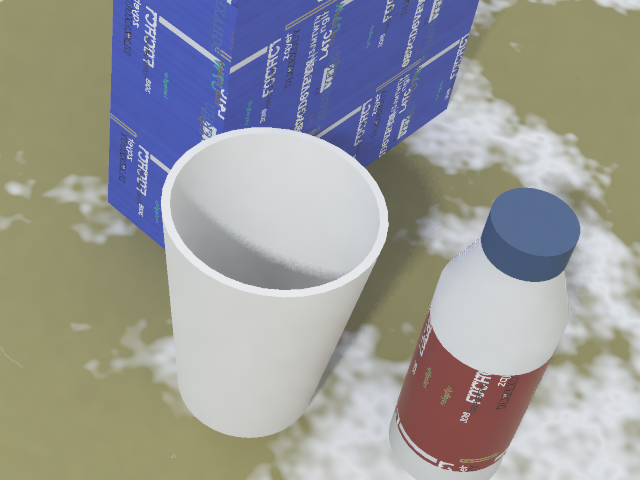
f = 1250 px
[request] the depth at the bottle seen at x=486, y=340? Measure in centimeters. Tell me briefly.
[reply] The depth of the bottle seen at x=486, y=340 is 42.2 cm.
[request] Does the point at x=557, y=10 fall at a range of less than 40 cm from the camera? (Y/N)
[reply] N
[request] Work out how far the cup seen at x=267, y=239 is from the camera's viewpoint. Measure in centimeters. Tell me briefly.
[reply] The cup seen at x=267, y=239 sits 49.4 cm from the camera.
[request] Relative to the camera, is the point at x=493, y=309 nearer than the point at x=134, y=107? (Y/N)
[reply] Y
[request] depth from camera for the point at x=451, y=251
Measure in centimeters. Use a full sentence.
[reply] Measured from the camera, the point at x=451, y=251 is 57.6 cm away.
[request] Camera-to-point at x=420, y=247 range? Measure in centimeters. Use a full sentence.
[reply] From where the picture was taken, the point at x=420, y=247 is about 57.5 cm away.
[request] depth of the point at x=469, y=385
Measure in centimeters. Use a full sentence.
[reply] The camera is separated from the point at x=469, y=385 by 44.0 cm.
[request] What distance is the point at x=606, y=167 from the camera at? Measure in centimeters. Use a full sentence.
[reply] The estimated depth of the point at x=606, y=167 from the camera is 62.9 cm.
